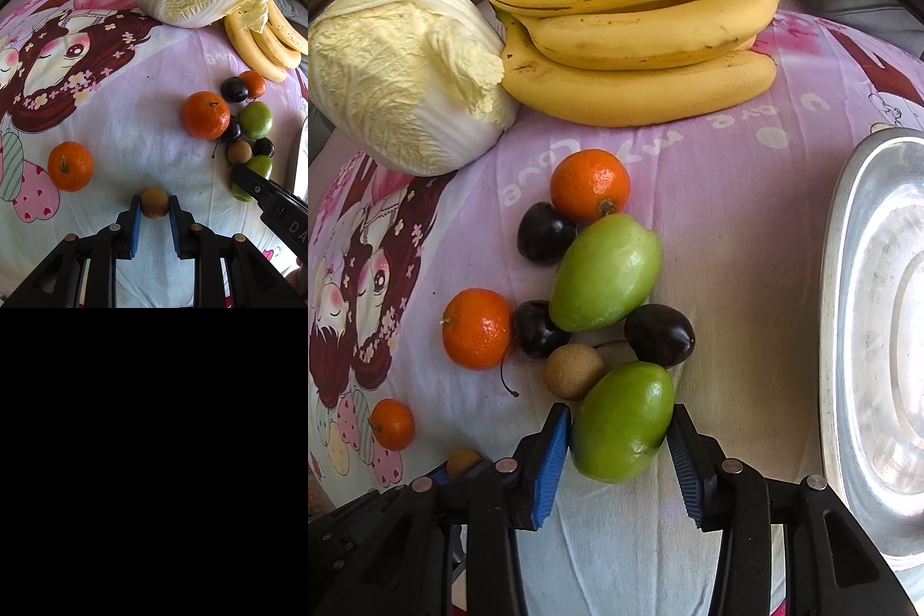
<question>How much distance separates the camera from the spot at (815, 473) (inches)? Roughly is fine. Return JSON.</question>
<answer>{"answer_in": 4}</answer>
<question>How much distance separates the camera from the spot at (417, 309) (inches)? Roughly is fine. Return JSON.</question>
<answer>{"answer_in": 7}</answer>
<question>How much distance separates the camera from the spot at (600, 230) (inches)? Roughly is fine. Return JSON.</question>
<answer>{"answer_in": 4}</answer>
<question>How much distance separates the camera from the green fruit at (623, 421) (inches)? Roughly is fine. Return JSON.</question>
<answer>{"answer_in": 4}</answer>
<question>How much distance separates the camera from the steel plate at (846, 294) (inches)? Roughly is fine. Return JSON.</question>
<answer>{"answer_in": 4}</answer>
<question>How much distance separates the camera from the spot at (561, 569) (inches)? Roughly is fine. Return JSON.</question>
<answer>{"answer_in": 4}</answer>
<question>Measure how far the spot at (815, 473) and the spot at (670, 132) are from each other. (in inches) Roughly is fine. Return JSON.</question>
<answer>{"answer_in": 7}</answer>
